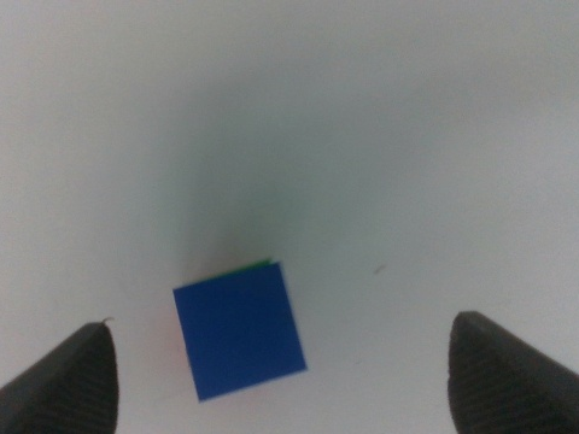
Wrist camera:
<question>Is the blue cube near 239,332 further away from the camera than the surface at 317,291?</question>
<answer>no</answer>
<question>Is it the case that the surface at 480,327 is closer to the camera than the surface at 10,159?</question>
<answer>yes</answer>
<question>How far is the surface at 175,250 from where the picture was taken?</question>
<answer>39.3 centimeters</answer>
